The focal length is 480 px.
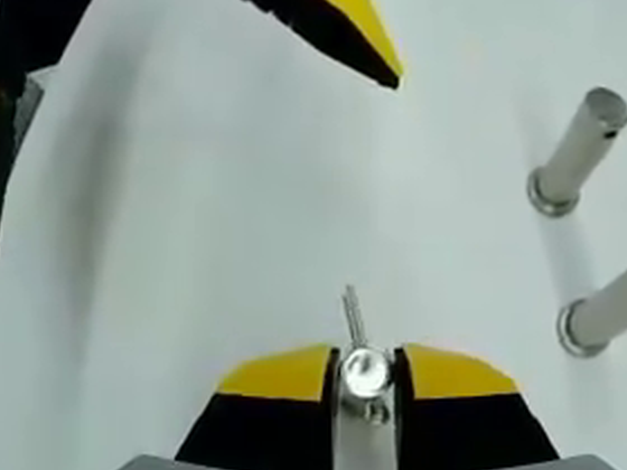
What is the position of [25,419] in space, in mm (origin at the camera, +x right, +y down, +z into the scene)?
(-124, 87, 169)

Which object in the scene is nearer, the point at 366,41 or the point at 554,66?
the point at 366,41

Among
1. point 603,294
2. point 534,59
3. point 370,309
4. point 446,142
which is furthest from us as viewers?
point 534,59

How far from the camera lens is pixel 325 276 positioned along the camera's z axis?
0.195 m

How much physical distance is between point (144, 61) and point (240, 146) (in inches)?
3.59

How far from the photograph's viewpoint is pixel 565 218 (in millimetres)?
198

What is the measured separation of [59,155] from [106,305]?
9.1cm

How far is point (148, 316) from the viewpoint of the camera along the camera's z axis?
0.189 metres

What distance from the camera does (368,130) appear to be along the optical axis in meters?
0.224

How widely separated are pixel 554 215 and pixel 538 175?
0.067 feet

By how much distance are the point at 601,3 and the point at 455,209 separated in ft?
0.700

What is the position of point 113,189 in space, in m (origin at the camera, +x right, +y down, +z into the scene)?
(-0.098, -0.019, 0.217)

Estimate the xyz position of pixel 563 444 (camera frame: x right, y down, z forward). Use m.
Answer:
(0.095, 0.088, 0.157)

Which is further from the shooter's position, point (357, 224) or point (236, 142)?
point (236, 142)

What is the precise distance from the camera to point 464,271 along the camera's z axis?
19.2 centimetres

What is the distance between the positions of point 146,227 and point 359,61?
119 mm

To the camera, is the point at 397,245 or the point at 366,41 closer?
the point at 366,41

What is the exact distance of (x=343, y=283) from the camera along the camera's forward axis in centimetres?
19.3

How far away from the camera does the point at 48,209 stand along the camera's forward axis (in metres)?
0.213

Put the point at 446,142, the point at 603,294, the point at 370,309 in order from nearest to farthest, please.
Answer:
the point at 603,294, the point at 370,309, the point at 446,142

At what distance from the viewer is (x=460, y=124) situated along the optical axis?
223 millimetres

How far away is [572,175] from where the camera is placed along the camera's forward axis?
0.177 metres
